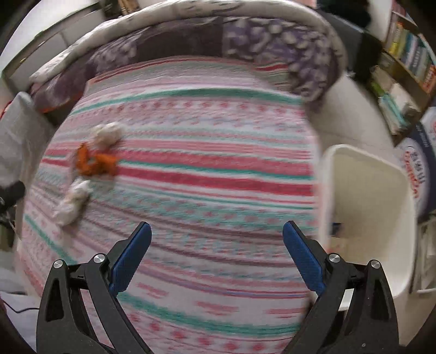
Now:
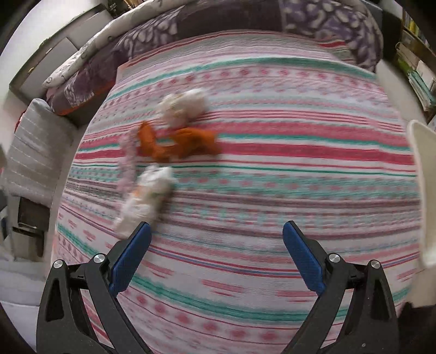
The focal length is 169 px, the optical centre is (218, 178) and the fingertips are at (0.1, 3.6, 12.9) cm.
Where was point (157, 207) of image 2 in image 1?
[78, 208]
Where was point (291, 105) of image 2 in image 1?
[179, 136]
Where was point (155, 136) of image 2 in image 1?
[87, 155]
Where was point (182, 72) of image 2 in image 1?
[118, 101]
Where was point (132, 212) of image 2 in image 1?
[63, 209]
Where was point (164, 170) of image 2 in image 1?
[84, 183]
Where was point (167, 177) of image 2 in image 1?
[85, 187]
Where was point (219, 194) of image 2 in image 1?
[110, 204]
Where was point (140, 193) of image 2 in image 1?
[69, 196]
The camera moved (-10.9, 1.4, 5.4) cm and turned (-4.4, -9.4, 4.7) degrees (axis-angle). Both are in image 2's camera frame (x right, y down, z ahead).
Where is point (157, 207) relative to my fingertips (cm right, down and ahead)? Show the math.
Match in image 1: (78, 208)
Lens distortion: too large to triangulate
Depth ≈ 16.4 cm
Right of the camera ≈ -6.3 cm
Down from the camera ≈ 3.0 cm
From the fingertips = (right, down, depth) − fingertips = (-6.3, 3.0, 16.4) − (0.1, 3.6, 12.9) = (-6.4, -0.6, 3.5) cm
Between the fingers? no
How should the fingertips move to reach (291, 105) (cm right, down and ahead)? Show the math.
Match in image 1: (179, 136)
Lens distortion: too large to triangulate
Depth ≈ 17.2 cm
Right of the camera ≈ 8.6 cm
Down from the camera ≈ -8.5 cm
From the fingertips = (right, down, depth) − fingertips = (8.6, -8.5, 17.2) − (0.1, 3.6, 12.9) = (8.5, -12.1, 4.3) cm
Between the fingers? no
